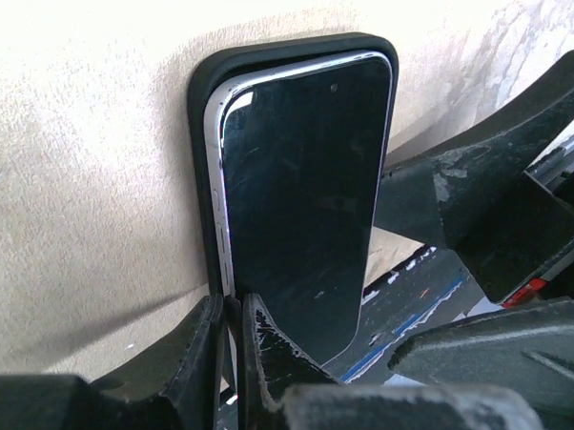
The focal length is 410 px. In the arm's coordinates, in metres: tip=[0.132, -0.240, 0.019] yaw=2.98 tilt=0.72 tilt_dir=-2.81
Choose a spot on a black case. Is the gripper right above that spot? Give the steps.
Black case: pixel (236, 61)
Spot straight below the gripper: (207, 280)
Offset right in the picture ≈ 0.005 m
Offset up in the picture ≈ 0.081 m
Picture right, in the arm's axes = (cos(yaw), sin(yaw)) = (cos(2.98), sin(2.98)) = (-0.987, 0.161)
Picture up, in the arm's axes = (-sin(yaw), cos(yaw)) = (-0.161, -0.987)
Move = offset right × picture right + offset up × picture up = 0.005 × (-0.987, 0.161) + 0.081 × (-0.161, -0.987) = (-0.018, -0.079) m
Goal = tip + move = (0.132, -0.240) + (-0.018, -0.079) = (0.114, -0.319) m
Distance to move = √((-0.018)² + (-0.079)²) = 0.081 m
Lined up (within 0.02 m)? 0.081 ≥ 0.02, so no
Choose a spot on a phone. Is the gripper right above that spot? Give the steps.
Phone: pixel (296, 114)
Spot straight below the gripper: (207, 280)
Offset right in the picture ≈ 0.021 m
Offset up in the picture ≈ 0.065 m
Picture right, in the arm's axes = (cos(yaw), sin(yaw)) = (cos(2.98), sin(2.98)) = (-0.987, 0.161)
Picture up, in the arm's axes = (-sin(yaw), cos(yaw)) = (-0.161, -0.987)
Move = offset right × picture right + offset up × picture up = 0.021 × (-0.987, 0.161) + 0.065 × (-0.161, -0.987) = (-0.031, -0.061) m
Goal = tip + move = (0.132, -0.240) + (-0.031, -0.061) = (0.101, -0.301) m
Distance to move = √((-0.031)² + (-0.061)²) = 0.068 m
Lined up (within 0.02 m)? 0.068 ≥ 0.02, so no
